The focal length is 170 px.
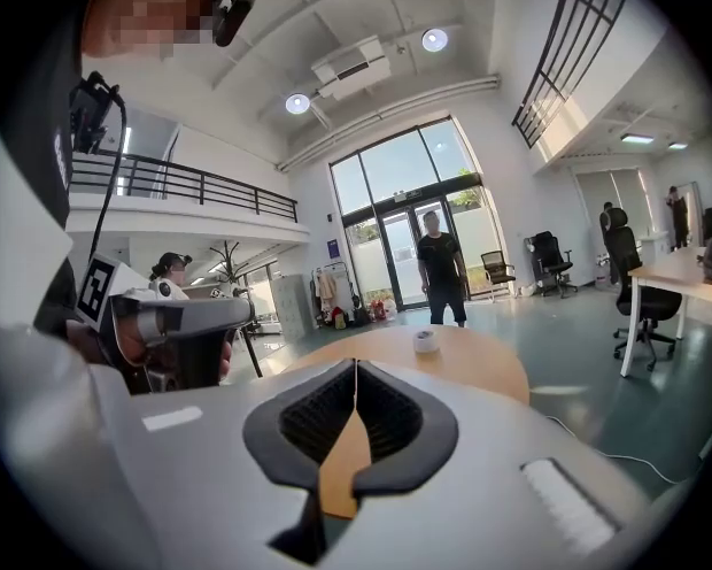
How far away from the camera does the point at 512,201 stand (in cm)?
260.2

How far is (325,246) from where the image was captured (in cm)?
451.3

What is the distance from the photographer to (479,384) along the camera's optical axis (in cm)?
41.8

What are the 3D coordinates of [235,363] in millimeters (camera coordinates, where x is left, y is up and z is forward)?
(2714, -1821, 3335)

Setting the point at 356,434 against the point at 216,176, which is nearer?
the point at 356,434

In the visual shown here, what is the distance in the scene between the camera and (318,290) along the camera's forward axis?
4.267 meters

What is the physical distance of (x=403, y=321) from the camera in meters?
3.490

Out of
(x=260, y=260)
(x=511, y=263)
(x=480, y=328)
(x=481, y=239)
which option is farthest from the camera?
(x=260, y=260)

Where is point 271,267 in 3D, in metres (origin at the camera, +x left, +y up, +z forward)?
(3.015, 0.613, 5.814)

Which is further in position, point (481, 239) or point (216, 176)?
point (481, 239)

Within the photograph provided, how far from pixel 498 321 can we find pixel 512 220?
220.3 centimetres

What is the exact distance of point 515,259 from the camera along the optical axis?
276.5cm

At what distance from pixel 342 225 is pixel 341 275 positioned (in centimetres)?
133.0

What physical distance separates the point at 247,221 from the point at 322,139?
285.0 centimetres

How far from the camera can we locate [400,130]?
345.9 cm

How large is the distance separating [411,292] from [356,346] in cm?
344.1

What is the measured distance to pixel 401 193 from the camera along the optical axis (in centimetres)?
381.1

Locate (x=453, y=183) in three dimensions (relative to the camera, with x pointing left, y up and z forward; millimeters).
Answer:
(-2242, 2316, 3296)

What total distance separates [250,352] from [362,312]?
8.592 feet

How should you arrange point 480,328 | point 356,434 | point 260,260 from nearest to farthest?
1. point 356,434
2. point 480,328
3. point 260,260

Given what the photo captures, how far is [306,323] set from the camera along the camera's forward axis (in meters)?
4.759

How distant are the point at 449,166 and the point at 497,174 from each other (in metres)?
1.135
